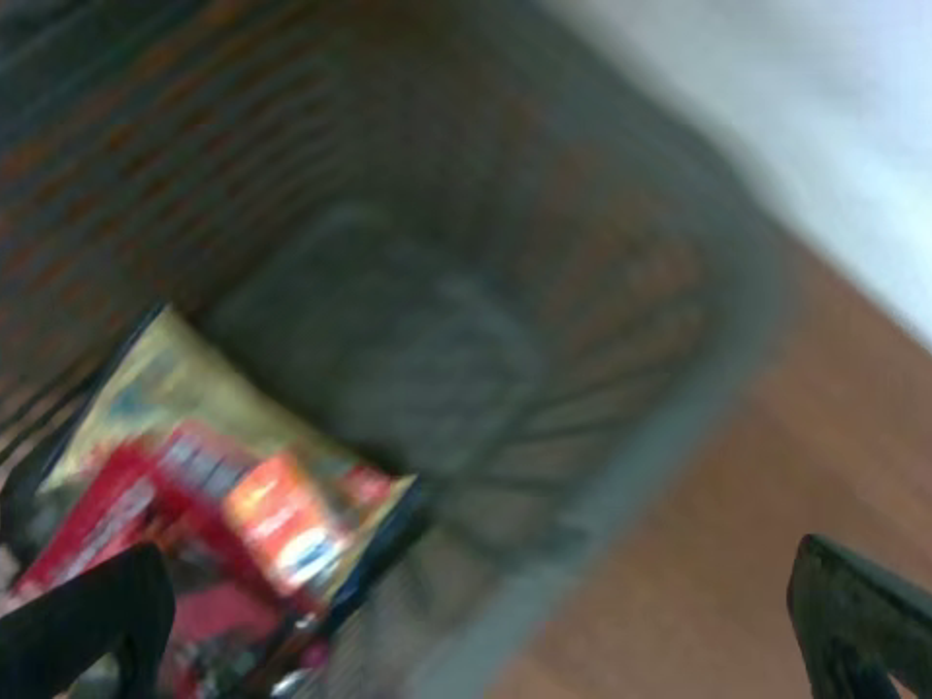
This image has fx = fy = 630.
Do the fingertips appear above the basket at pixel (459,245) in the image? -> No.
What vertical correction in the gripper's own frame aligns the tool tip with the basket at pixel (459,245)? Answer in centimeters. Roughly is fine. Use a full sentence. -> The up/down offset of the basket at pixel (459,245) from the tool axis, in the gripper's frame, is 6 cm down.
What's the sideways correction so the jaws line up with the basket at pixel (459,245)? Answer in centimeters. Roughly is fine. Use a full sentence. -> The horizontal offset in the image from the tool tip to the basket at pixel (459,245) is 2 cm left.
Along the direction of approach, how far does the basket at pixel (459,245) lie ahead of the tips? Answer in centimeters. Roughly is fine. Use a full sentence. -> To be level with the basket at pixel (459,245), the gripper must still advance 38 cm.
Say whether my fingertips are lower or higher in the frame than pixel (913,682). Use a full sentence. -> In the frame, the fingertips appear higher than pixel (913,682).
